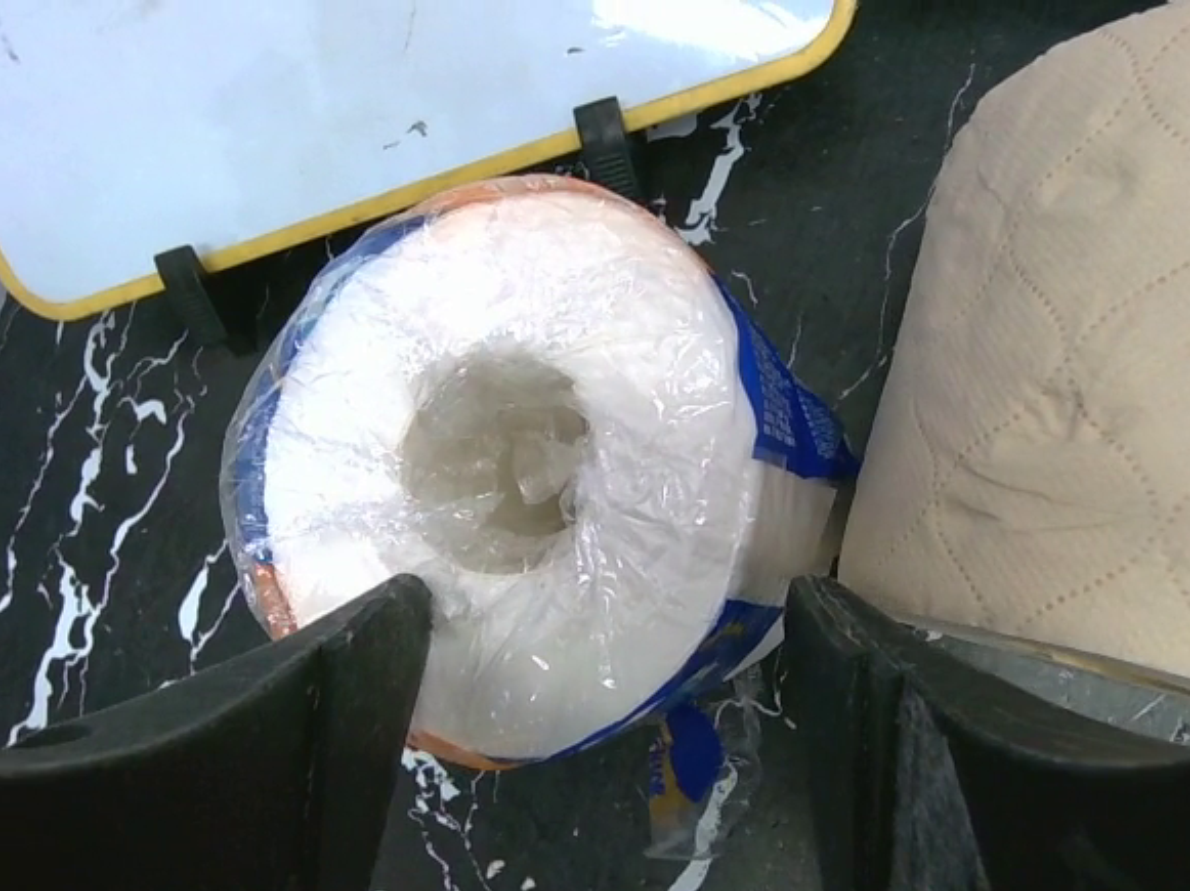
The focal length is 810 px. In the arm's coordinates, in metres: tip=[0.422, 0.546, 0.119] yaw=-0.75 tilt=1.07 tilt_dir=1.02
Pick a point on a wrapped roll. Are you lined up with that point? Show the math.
Wrapped roll: at (660, 431)
Where the gripper would land if lowered straight down: (607, 589)
Error right in the image: about 0.016 m
Error up in the image: about 0.025 m
Image right, in the arm's axes = (cos(yaw), sin(yaw)) = (cos(-0.75), sin(-0.75)) = (0.732, -0.682)
Image up, in the arm's axes = (-sin(yaw), cos(yaw)) = (0.682, 0.732)
Move = error right * image right + error up * image up = 0.016 * (0.732, -0.682) + 0.025 * (0.682, 0.732) = (0.029, 0.007) m
Target = tip + move = (0.422, 0.546) + (0.029, 0.007) = (0.451, 0.553) m
Distance to move = sqrt(0.029^2 + 0.007^2) = 0.030 m
Lined up (within 0.02 m)? 0.030 >= 0.02, so no
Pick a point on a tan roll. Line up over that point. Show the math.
Tan roll: at (1100, 369)
Where the gripper would land if lowered straight down: (607, 589)
Error right in the image: about 0.084 m
Error up in the image: about 0.033 m
Image right, in the arm's axes = (cos(yaw), sin(yaw)) = (cos(-0.75), sin(-0.75)) = (0.732, -0.682)
Image up, in the arm's axes = (-sin(yaw), cos(yaw)) = (0.682, 0.732)
Move = error right * image right + error up * image up = 0.084 * (0.732, -0.682) + 0.033 * (0.682, 0.732) = (0.084, -0.033) m
Target = tip + move = (0.422, 0.546) + (0.084, -0.033) = (0.506, 0.513) m
Distance to move = sqrt(0.084^2 + (-0.033)^2) = 0.090 m
Lined up before moving (within 0.02 m)? 0.090 >= 0.02, so no
